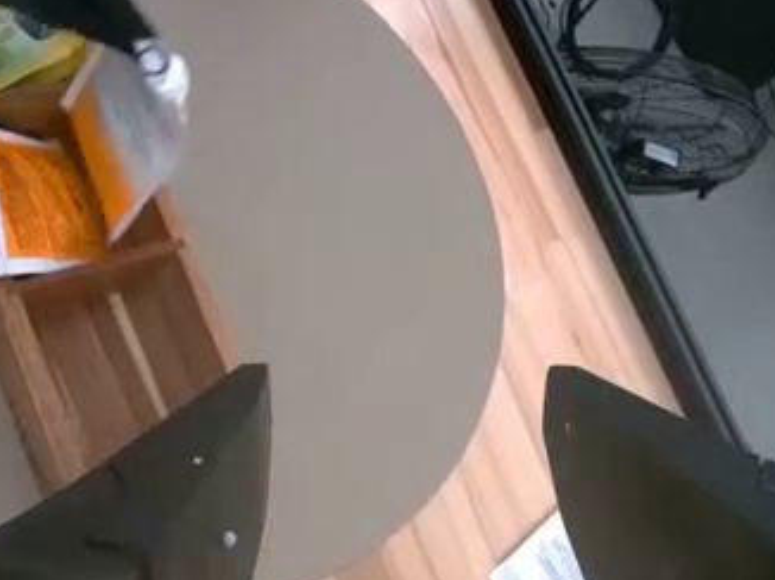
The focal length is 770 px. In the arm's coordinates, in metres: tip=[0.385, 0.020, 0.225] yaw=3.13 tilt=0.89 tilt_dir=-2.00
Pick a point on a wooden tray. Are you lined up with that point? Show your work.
Wooden tray: pixel (101, 331)
Where the gripper would land if it went straight down: (99, 539)
Offset right in the image ~ -0.012 m
Offset up in the image ~ 0.083 m
Image right, in the arm's axes = (cos(yaw), sin(yaw)) = (cos(3.13), sin(3.13)) = (-1.000, 0.012)
Image up, in the arm's axes = (-sin(yaw), cos(yaw)) = (-0.012, -1.000)
Move = offset right * image right + offset up * image up = -0.012 * (-1.000, 0.012) + 0.083 * (-0.012, -1.000) = (0.011, -0.083) m
Goal = tip + move = (0.385, 0.020) + (0.011, -0.083) = (0.396, -0.063) m
Distance to move = sqrt(0.011**2 + (-0.083)**2) = 0.084 m
Lined up (within 0.02 m)? 0.084 >= 0.02, so no
